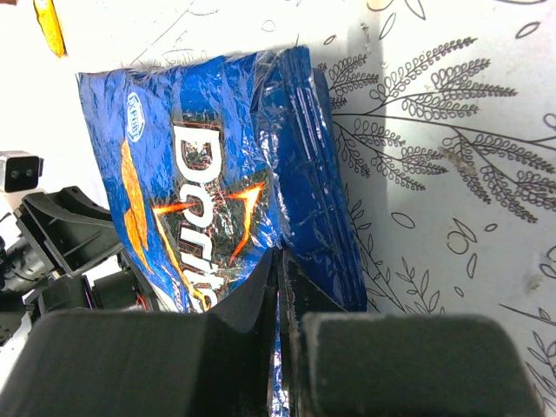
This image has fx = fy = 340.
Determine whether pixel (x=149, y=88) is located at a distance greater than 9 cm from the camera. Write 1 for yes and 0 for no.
1
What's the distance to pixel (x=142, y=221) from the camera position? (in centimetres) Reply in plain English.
Pixel (x=142, y=221) appears at a camera distance of 24.1 cm.
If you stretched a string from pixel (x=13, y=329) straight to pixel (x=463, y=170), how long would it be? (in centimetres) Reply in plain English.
The distance of pixel (x=13, y=329) from pixel (x=463, y=170) is about 56.9 cm.
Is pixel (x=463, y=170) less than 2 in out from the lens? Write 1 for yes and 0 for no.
0
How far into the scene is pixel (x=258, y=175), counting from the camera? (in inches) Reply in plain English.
From the viewpoint of this photo, pixel (x=258, y=175) is 5.1 in away.
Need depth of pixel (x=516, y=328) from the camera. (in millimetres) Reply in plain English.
Along the camera's viewing axis, pixel (x=516, y=328) is 82 mm out.
